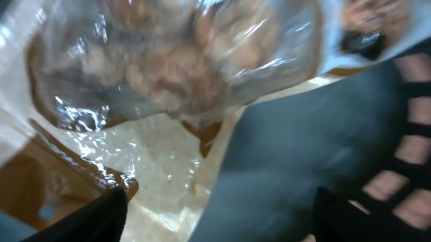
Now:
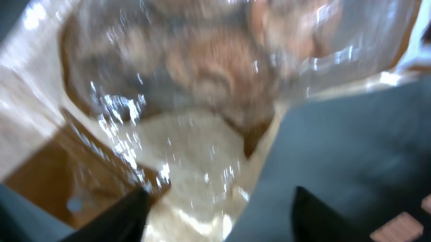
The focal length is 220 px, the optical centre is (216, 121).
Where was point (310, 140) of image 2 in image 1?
[265, 137]
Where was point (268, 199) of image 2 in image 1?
[230, 194]
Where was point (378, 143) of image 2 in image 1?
[326, 137]
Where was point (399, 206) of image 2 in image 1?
[348, 194]
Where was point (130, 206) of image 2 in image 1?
on the gripper
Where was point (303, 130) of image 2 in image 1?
[257, 128]
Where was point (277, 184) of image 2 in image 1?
[237, 180]
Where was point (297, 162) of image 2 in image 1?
[255, 158]
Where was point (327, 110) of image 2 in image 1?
[278, 109]
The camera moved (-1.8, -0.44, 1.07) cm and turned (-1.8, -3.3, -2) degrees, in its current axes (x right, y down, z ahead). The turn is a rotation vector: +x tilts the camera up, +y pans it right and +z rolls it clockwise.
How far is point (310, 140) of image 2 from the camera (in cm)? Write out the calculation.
Same point in image 1: (265, 137)
Lens distortion: small
Corrected for the turn = (265, 137) rotated by (1.8, 3.3, 2) degrees = (278, 132)
Parallax in x = 278 - 310 = -32 px
Pixels from centre = 278 - 216 = 62 px
Depth = (focal length · move right - pixels from centre · move ahead) / parallax = (220 · (-1.8) - 62 · 1.07) / (-32) = (-396 - 66.34) / (-32) = -462.34 / (-32) = 14.4 cm
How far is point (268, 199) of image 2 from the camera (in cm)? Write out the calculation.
Same point in image 1: (230, 194)
Lens distortion: small
Corrected for the turn = (230, 194) rotated by (1.8, 3.3, 2) degrees = (240, 187)
Parallax in x = 240 - 268 = -28 px
Pixels from centre = 240 - 216 = 24 px
Depth = (focal length · move right - pixels from centre · move ahead) / parallax = (220 · (-1.8) - 24 · 1.07) / (-28) = (-396 - 25.68) / (-28) = -421.68 / (-28) = 15.1 cm
